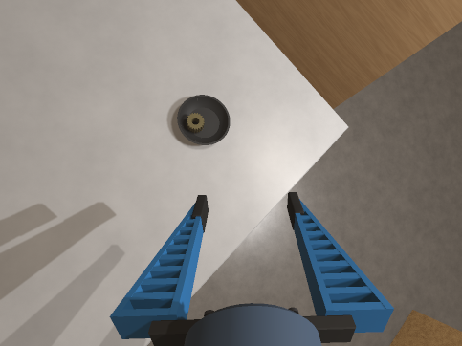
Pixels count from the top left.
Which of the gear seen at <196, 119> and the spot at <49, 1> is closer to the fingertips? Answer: The answer is the gear seen at <196, 119>.
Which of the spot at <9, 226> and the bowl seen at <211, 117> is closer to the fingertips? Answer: The answer is the bowl seen at <211, 117>.
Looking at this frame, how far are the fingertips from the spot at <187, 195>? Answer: Estimated at 18.1 cm.
